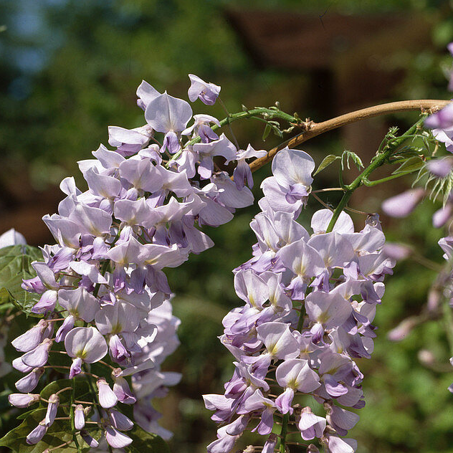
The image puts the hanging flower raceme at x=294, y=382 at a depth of 458 millimeters.
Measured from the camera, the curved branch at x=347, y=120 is 505 millimeters away.
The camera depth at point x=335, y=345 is 464 millimeters.
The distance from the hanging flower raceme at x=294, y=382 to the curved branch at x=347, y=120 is 132 millimeters.
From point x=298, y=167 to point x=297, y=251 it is 45 millimeters.
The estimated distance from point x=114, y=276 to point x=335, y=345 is 102 millimeters.
